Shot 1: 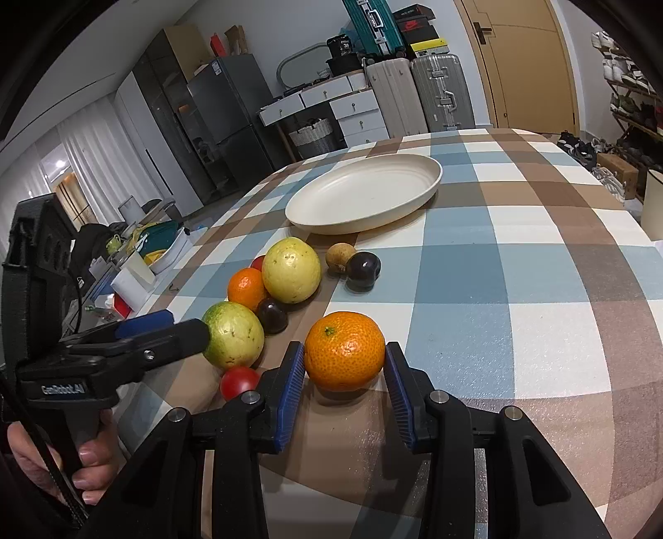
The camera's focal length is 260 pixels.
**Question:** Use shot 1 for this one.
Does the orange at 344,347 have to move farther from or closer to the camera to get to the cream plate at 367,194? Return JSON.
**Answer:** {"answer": "farther"}

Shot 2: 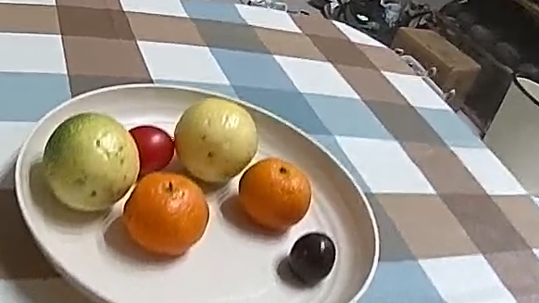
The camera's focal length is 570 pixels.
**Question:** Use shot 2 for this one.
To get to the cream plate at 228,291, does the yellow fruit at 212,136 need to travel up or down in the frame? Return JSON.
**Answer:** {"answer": "down"}

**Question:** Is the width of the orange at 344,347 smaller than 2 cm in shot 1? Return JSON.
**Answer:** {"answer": false}

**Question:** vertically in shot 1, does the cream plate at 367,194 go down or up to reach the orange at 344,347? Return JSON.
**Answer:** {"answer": "down"}

